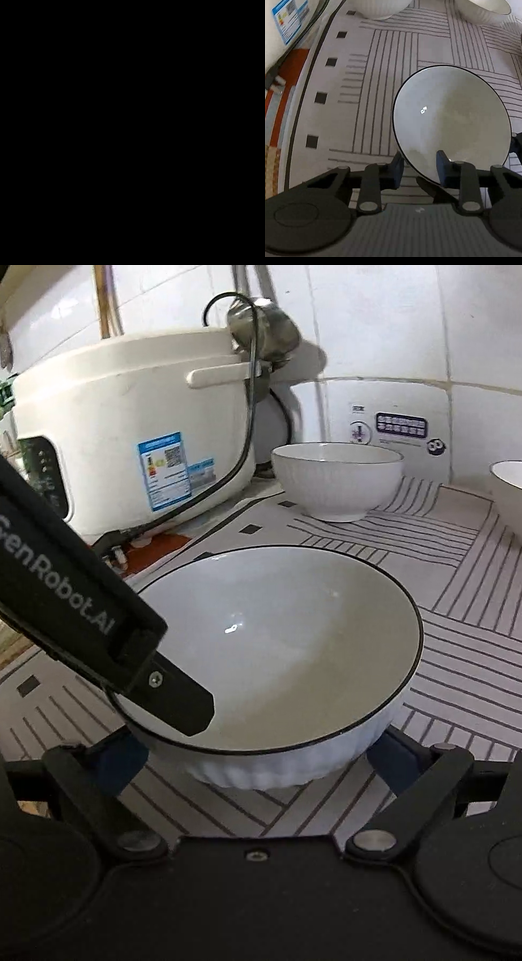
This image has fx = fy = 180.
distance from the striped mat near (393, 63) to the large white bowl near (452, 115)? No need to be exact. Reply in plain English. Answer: It's about 11 centimeters.
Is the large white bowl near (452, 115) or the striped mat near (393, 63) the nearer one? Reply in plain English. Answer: The large white bowl is closer.
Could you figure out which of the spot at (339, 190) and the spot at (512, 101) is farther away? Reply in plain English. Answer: the spot at (512, 101)
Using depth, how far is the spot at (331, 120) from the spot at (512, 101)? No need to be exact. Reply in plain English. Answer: Estimated: 26 centimeters.
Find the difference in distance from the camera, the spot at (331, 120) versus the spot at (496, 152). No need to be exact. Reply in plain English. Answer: The spot at (331, 120) sits 6 centimeters further back.
